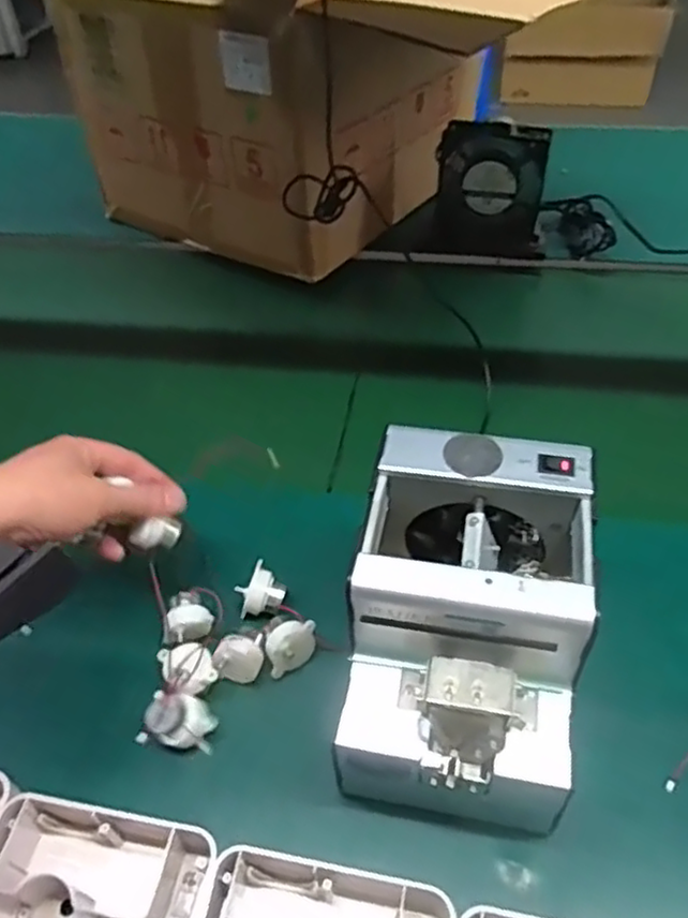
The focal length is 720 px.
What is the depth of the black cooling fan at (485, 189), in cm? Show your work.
Edges: (494, 122), (494, 257)
Real size ~ 16.1 cm
Size in pixels = 257 - 122 = 135 px
Distance = focal length * real size / size in pixels = 720 * 16.1 / 135 = 85.9 cm
